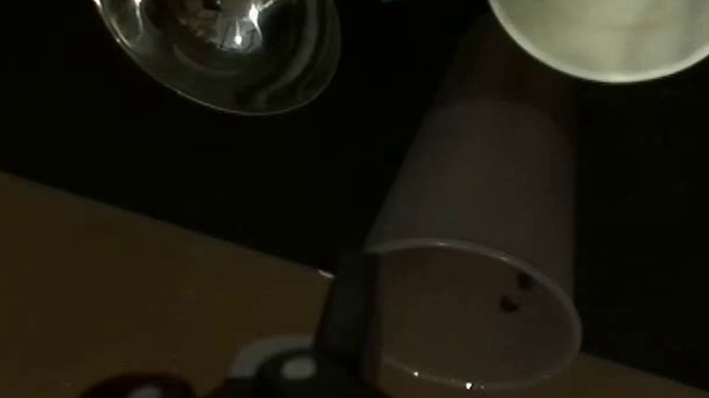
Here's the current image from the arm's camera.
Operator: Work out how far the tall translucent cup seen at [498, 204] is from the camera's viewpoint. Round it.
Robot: 32 cm
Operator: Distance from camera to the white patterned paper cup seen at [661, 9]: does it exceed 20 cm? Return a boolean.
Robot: true
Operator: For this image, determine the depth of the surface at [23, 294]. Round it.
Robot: 59 cm
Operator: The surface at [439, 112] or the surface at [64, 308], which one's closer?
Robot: the surface at [439, 112]
